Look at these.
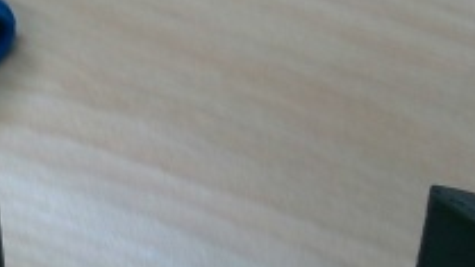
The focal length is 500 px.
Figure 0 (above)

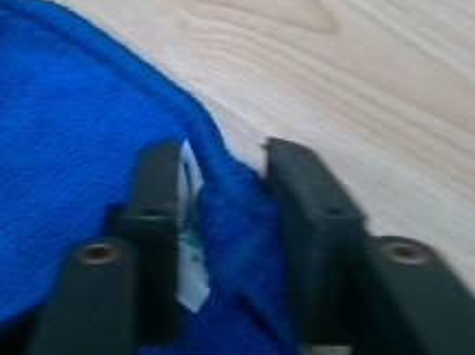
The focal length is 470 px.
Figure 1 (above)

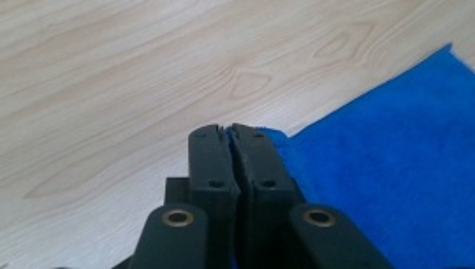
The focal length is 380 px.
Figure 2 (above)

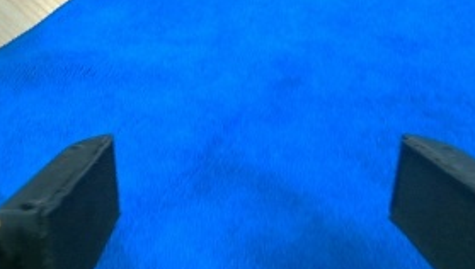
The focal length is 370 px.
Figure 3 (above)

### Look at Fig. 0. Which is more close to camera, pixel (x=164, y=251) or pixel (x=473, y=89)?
Pixel (x=164, y=251)

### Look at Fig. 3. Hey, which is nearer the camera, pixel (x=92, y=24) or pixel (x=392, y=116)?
Pixel (x=392, y=116)

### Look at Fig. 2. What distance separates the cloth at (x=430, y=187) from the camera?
237 mm

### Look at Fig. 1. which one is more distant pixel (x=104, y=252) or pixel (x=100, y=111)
Pixel (x=100, y=111)

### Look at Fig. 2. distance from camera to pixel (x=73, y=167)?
188 mm

